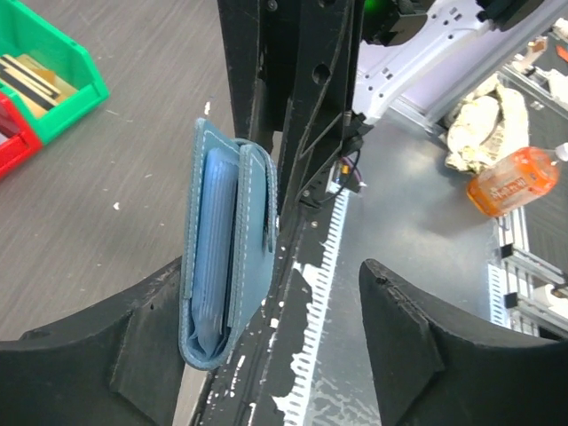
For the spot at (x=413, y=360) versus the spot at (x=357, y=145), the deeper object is the spot at (x=357, y=145).
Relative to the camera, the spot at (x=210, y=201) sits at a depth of 12.2 cm.
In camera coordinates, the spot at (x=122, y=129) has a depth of 55.7 cm.
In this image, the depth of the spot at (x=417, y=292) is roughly 10.0 cm.
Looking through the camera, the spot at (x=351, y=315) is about 58.3 cm away.
